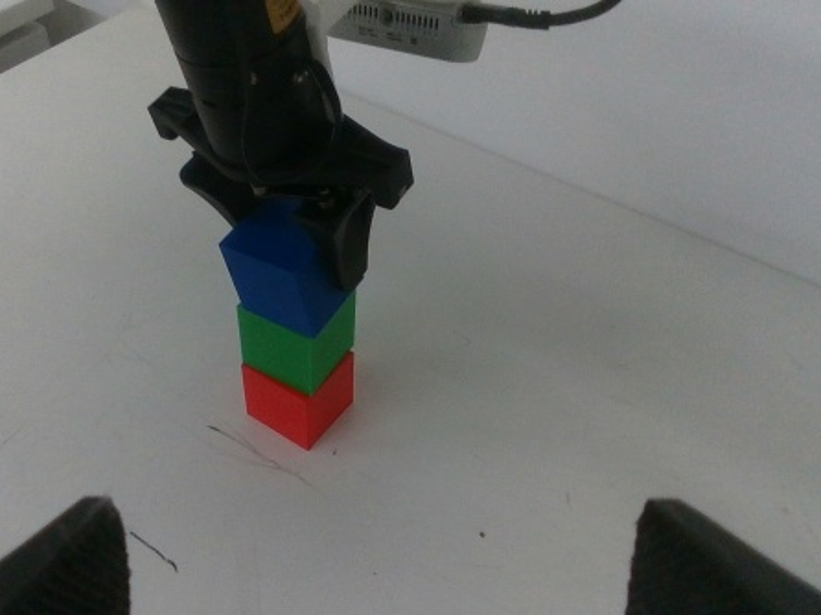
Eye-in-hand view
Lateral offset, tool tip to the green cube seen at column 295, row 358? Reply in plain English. Roughly 3.0 centimetres to the left for the green cube seen at column 295, row 358.
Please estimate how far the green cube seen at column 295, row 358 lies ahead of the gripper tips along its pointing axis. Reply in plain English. Approx. 33.7 centimetres.
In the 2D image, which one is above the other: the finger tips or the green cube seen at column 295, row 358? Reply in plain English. The green cube seen at column 295, row 358 appears above the finger tips in the 2D image.
